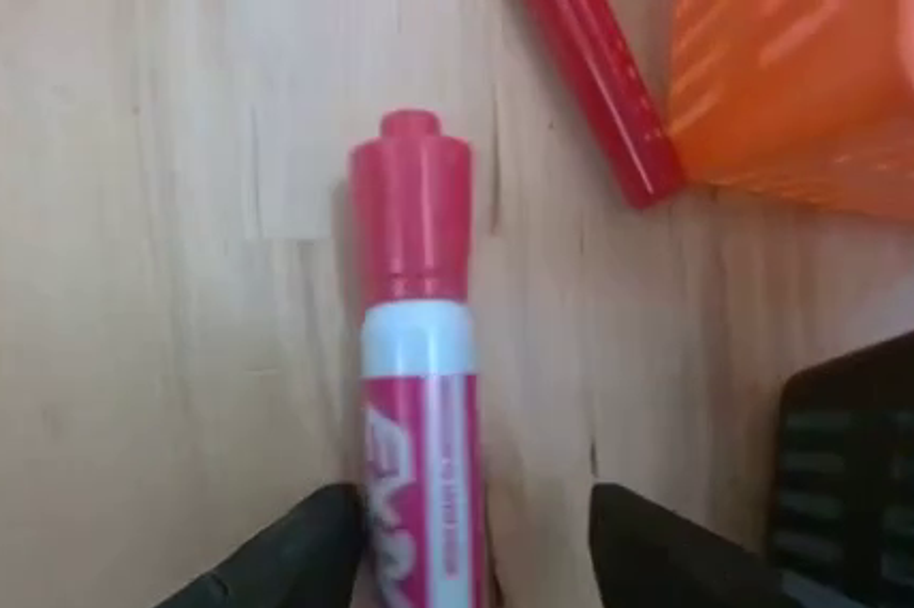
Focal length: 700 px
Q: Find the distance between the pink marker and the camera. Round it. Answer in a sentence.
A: The range from the camera to the pink marker is 8 cm.
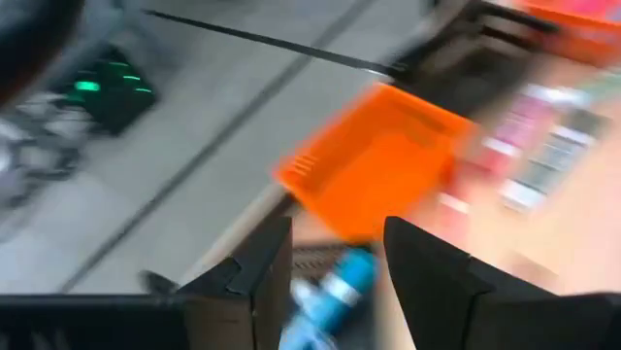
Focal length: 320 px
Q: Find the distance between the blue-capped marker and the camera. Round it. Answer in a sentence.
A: The range from the camera to the blue-capped marker is 24 cm.
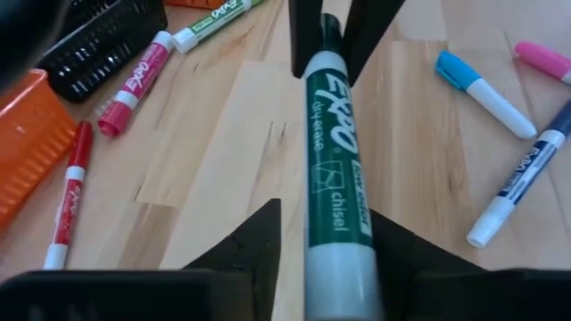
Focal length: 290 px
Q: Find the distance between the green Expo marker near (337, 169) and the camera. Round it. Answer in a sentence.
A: The range from the camera to the green Expo marker near (337, 169) is 8 cm.
